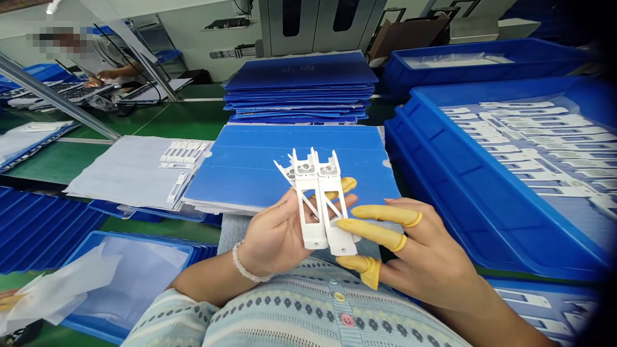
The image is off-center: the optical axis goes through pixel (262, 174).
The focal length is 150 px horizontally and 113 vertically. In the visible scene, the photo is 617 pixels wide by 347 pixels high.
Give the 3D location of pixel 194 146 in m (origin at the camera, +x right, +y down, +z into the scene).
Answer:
(-0.279, -0.149, 0.614)

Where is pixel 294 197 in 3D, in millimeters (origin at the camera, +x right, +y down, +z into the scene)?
(34, 34, 165)

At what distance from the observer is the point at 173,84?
116.7 cm

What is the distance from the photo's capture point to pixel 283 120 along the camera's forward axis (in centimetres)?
58.3

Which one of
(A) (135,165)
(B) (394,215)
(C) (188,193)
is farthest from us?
(A) (135,165)

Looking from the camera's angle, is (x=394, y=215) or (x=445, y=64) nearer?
(x=394, y=215)

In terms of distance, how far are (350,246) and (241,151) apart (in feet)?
1.260

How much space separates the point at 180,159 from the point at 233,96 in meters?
0.374

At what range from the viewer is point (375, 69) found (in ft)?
3.176

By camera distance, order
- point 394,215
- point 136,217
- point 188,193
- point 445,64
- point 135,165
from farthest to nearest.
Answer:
point 136,217 > point 445,64 > point 135,165 > point 188,193 > point 394,215

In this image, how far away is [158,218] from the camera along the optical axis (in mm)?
1264

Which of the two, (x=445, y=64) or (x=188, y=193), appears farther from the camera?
(x=445, y=64)

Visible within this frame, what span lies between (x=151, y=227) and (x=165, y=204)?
1.252 metres

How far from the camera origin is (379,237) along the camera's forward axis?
0.419 ft

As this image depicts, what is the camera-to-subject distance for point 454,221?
0.321m

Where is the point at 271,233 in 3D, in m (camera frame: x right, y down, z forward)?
(0.008, 0.079, 0.150)

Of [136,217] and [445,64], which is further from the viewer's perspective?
[136,217]

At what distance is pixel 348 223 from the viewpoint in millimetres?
145

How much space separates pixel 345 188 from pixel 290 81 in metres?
0.559

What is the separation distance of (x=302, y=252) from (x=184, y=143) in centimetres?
66.4

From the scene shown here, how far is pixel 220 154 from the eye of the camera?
1.486ft

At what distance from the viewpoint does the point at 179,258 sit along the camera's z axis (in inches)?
27.50

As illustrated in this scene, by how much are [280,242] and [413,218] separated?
0.118 metres
